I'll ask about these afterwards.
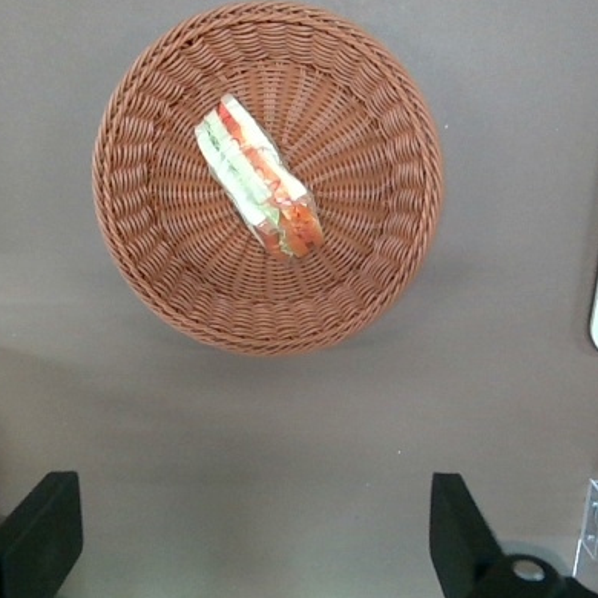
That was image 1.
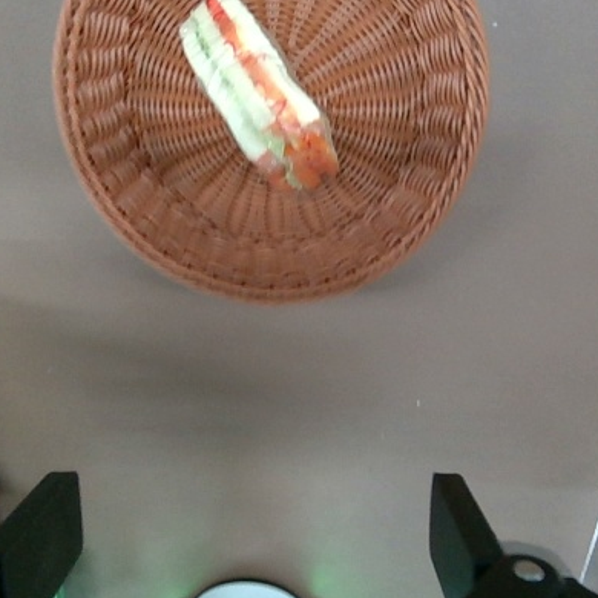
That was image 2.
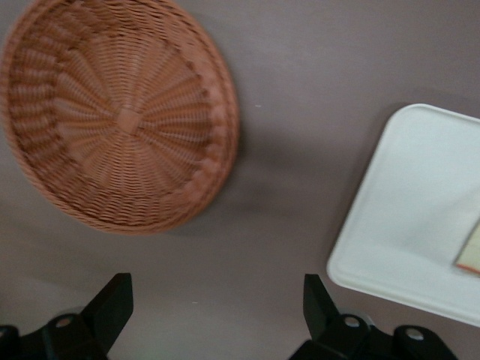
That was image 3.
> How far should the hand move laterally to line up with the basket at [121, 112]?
left by 14.5 cm
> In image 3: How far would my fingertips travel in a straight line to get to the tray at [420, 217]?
33.1 cm
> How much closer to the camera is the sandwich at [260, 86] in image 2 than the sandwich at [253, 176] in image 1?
9.5 cm
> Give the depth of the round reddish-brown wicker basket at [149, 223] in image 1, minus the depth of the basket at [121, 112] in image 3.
16.2 cm
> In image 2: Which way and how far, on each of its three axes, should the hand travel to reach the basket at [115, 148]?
left by 12.7 cm, up by 11.1 cm and forward by 30.1 cm
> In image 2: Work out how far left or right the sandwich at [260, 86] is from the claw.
left by 1.3 cm
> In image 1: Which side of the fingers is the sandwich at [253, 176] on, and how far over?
left by 2.4 cm
